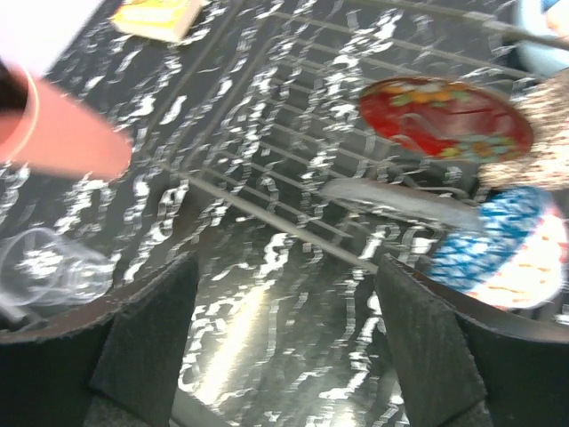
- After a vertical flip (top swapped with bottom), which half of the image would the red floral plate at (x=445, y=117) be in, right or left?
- right
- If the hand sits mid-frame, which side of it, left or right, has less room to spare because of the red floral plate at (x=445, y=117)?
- right
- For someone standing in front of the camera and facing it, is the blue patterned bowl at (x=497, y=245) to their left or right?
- left
